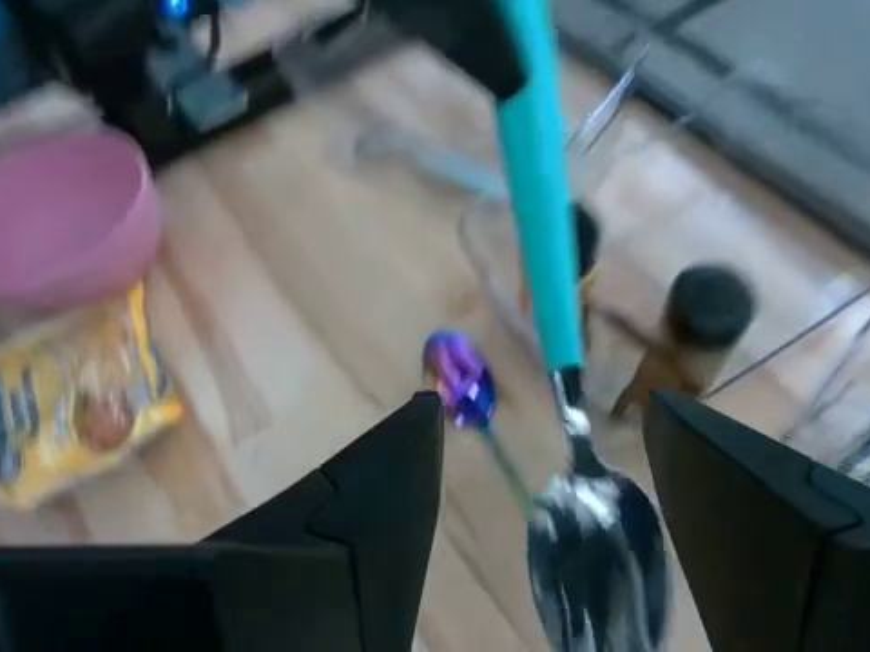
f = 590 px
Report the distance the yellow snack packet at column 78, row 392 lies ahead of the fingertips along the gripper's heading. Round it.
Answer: approx. 0.23 metres
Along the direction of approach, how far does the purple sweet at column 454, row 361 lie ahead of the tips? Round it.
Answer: approx. 0.25 metres
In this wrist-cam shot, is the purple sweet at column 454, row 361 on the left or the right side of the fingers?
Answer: left
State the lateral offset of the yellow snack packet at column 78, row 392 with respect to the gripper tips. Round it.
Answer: 0.28 metres to the left
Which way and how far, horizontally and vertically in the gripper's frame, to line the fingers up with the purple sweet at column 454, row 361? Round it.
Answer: 0.04 metres to the left / 0.10 metres down
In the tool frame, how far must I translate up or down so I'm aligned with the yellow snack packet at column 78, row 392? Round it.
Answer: 0.12 metres down
